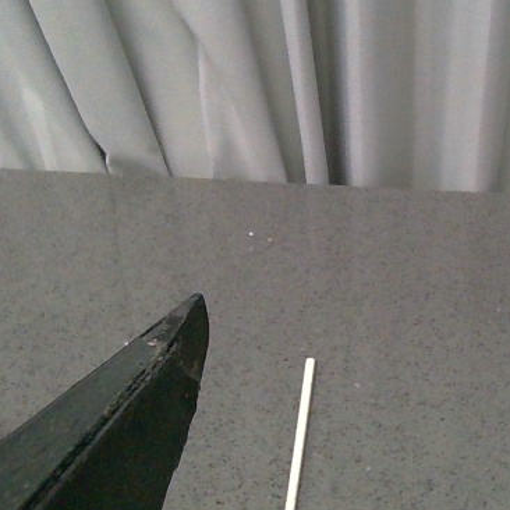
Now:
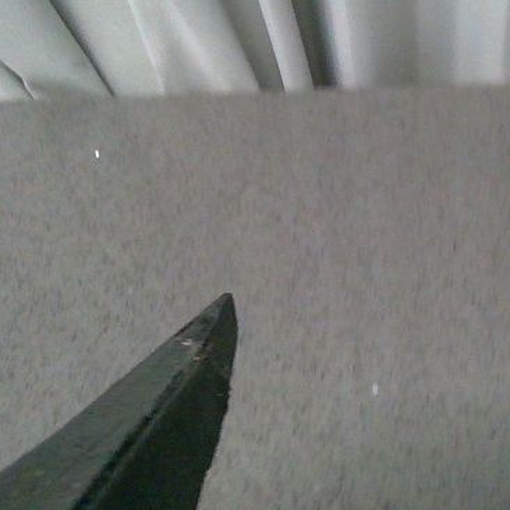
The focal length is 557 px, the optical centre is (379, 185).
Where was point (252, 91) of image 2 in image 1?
[282, 182]
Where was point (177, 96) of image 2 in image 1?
[223, 181]
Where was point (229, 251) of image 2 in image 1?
[254, 288]
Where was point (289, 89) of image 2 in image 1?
[310, 183]
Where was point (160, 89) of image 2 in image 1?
[210, 174]
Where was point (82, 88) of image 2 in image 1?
[150, 167]
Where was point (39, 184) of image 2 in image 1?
[109, 232]
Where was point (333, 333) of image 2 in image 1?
[329, 347]
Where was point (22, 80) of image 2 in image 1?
[106, 156]
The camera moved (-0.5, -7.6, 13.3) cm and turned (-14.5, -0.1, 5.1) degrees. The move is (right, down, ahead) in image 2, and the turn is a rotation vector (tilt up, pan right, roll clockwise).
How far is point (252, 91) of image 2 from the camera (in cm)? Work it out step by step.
Same point in image 1: (282, 182)
Lens distortion: small
Corrected for the turn = (282, 182) rotated by (14.5, 0.1, -5.1) degrees = (274, 47)
Shift in y = 47 - 91 = -44 px
Pixels from centre = 47 - 185 = -138 px
Depth = (focal length × move down - pixels from centre × move ahead) / shift = (557 × (-7.6) - (-138) × 13.3) / (-44) = (-4233.2 - (-1835.4)) / (-44) = -2397.8 / (-44) = 54.5 cm
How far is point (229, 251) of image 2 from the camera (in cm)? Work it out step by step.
Same point in image 1: (254, 288)
Lens distortion: small
Corrected for the turn = (254, 288) rotated by (14.5, 0.1, -5.1) degrees = (260, 156)
Shift in y = 156 - 251 = -95 px
Pixels from centre = 156 - 185 = -29 px
Depth = (focal length × move down - pixels from centre × move ahead) / shift = (557 × (-7.6) - (-29) × 13.3) / (-95) = (-4233.2 - (-385.7)) / (-95) = -3847.5 / (-95) = 40.5 cm
